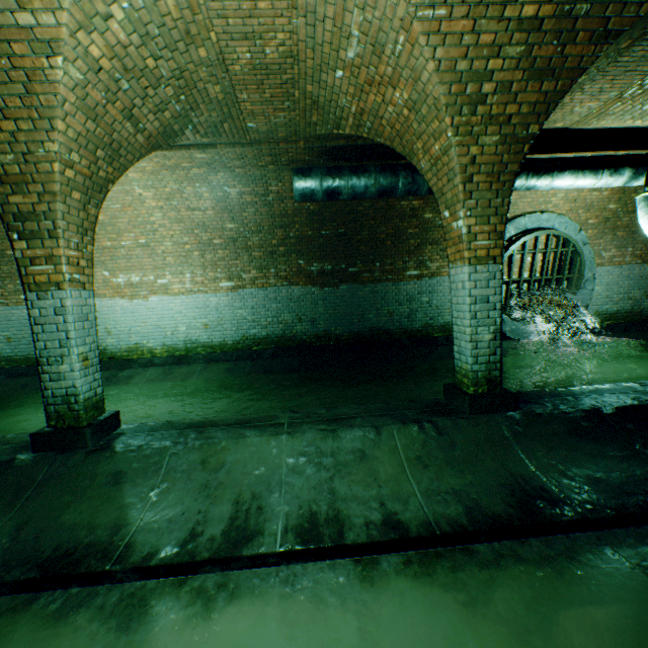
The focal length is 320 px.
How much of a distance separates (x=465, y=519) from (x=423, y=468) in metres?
0.67

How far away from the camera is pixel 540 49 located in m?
3.05

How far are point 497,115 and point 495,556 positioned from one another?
4.08 meters

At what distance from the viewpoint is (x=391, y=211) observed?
817 centimetres

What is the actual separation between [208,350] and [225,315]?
1.07 metres

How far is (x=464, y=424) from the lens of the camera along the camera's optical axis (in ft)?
12.3

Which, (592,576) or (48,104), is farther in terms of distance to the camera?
(48,104)

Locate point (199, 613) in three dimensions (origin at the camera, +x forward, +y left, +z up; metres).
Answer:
(2.14, 0.82, -1.91)

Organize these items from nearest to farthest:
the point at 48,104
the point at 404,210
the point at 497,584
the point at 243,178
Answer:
1. the point at 497,584
2. the point at 48,104
3. the point at 243,178
4. the point at 404,210

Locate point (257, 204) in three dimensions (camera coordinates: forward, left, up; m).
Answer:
(7.73, 1.58, 2.86)

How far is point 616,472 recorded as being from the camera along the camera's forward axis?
312cm

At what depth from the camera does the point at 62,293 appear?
360 centimetres

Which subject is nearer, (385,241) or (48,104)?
(48,104)

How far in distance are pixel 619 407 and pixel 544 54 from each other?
12.9 ft

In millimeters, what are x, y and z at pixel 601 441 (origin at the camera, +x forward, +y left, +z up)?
(3510, -3011, -1278)

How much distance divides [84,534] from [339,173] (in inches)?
238

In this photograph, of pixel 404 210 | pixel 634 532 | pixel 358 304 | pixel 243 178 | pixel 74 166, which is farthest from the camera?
pixel 358 304

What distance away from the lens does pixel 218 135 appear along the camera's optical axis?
5230 millimetres

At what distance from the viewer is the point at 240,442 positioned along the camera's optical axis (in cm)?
363

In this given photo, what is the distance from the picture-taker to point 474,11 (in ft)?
9.20

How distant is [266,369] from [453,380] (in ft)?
14.6

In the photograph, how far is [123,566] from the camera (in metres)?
2.42

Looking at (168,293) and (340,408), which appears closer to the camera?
(340,408)
